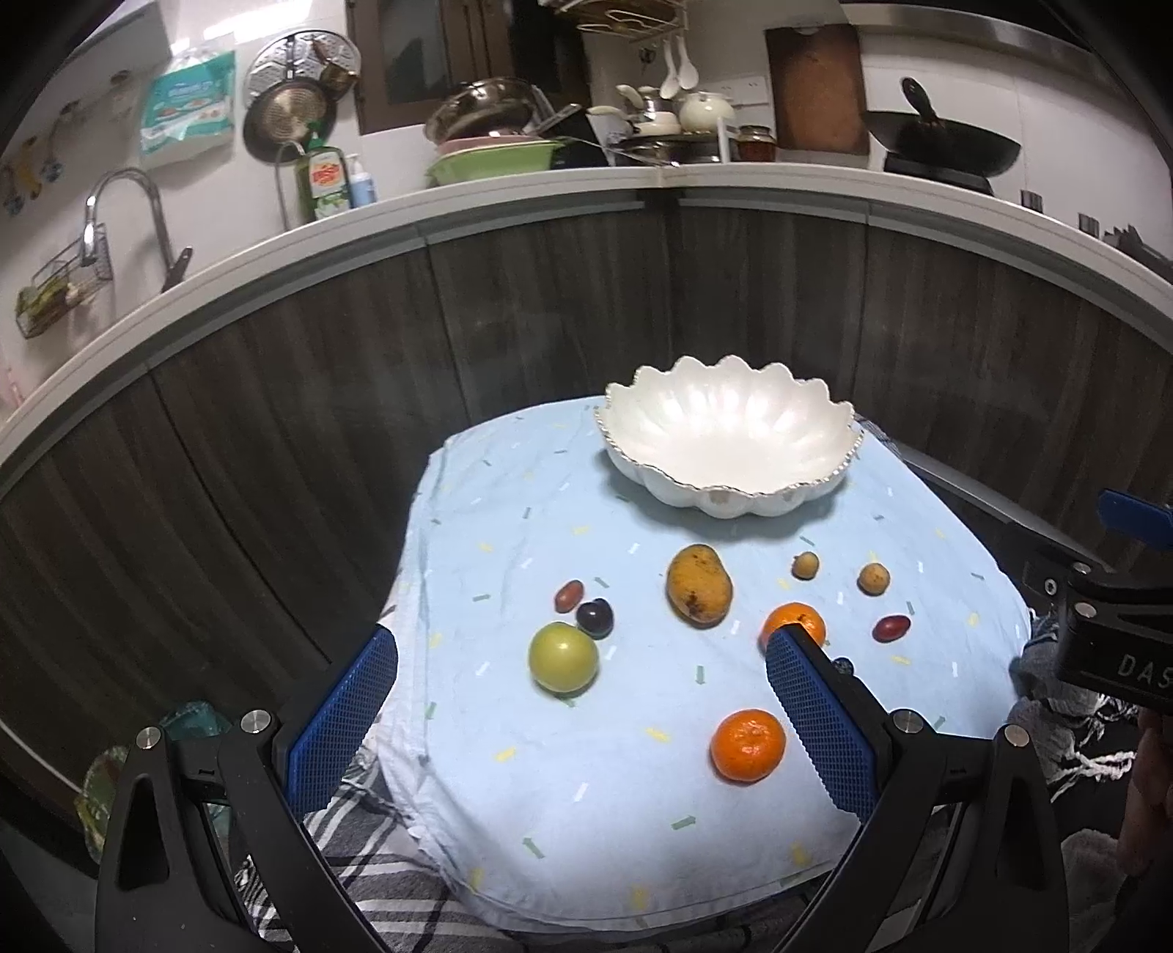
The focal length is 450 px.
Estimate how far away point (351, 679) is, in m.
0.079
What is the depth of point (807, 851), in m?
0.176
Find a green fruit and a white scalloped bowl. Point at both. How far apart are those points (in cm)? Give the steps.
Green fruit: pixel (564, 657), depth: about 27.7 cm
White scalloped bowl: pixel (726, 438), depth: about 52.0 cm
Difference in the image plane: about 25.5 cm
Depth difference = 52.0 - 27.7 = 24.3 cm
Straight-line distance = sqrt(difference in the image plane^2 + depth difference^2) = sqrt(25.5^2 + 24.3^2) = 35.2 cm
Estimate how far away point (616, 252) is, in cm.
68.7
